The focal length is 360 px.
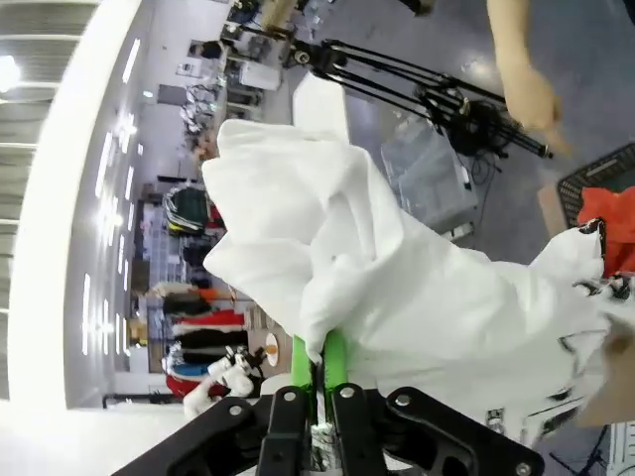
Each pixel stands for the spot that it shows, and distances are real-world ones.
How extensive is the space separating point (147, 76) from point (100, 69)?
2.447 metres

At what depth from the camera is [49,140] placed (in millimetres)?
3677

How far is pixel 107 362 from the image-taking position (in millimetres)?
4655

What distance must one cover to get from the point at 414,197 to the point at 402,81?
3.256 ft

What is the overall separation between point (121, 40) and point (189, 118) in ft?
8.097

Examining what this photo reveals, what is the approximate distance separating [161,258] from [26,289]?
359.5 centimetres

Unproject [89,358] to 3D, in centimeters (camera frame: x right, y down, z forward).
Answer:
(-304.6, 160.1, 397.1)

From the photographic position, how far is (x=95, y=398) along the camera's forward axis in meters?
3.997

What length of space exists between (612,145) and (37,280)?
202.44 inches

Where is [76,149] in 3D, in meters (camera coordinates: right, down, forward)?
(-3.090, -1.161, 3.813)

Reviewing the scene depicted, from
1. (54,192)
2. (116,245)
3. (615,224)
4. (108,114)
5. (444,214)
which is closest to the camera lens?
(615,224)

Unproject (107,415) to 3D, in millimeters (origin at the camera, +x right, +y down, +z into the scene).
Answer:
(-2235, 1880, 3063)

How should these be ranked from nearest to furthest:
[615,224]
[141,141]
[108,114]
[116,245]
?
1. [615,224]
2. [108,114]
3. [116,245]
4. [141,141]

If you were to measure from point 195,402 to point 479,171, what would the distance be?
2435 millimetres

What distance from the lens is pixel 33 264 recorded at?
10.818ft

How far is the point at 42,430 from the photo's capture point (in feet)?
8.789

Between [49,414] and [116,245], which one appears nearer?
[49,414]

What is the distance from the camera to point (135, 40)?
495.7cm

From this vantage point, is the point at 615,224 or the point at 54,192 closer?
the point at 615,224

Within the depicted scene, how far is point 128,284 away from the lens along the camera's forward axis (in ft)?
20.571

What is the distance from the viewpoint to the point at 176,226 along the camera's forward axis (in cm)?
610.5

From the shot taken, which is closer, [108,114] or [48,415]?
[48,415]

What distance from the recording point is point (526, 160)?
1.669 metres
